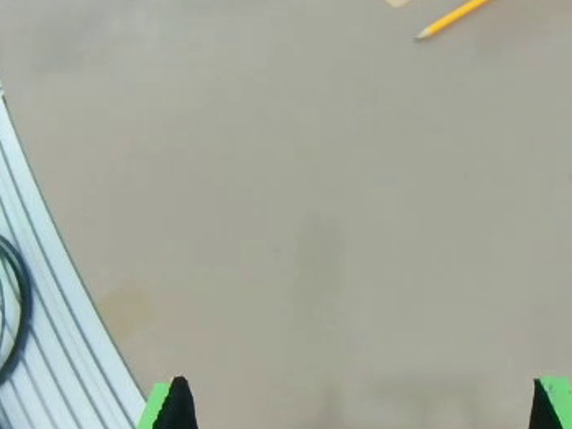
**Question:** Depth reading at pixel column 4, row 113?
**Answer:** approx. 0.775 m

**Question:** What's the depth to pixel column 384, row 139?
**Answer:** approx. 0.494 m

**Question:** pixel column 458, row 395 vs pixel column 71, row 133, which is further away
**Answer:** pixel column 71, row 133

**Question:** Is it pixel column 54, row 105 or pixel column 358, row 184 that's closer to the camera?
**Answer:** pixel column 358, row 184

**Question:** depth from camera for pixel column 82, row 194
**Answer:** approx. 0.538 m

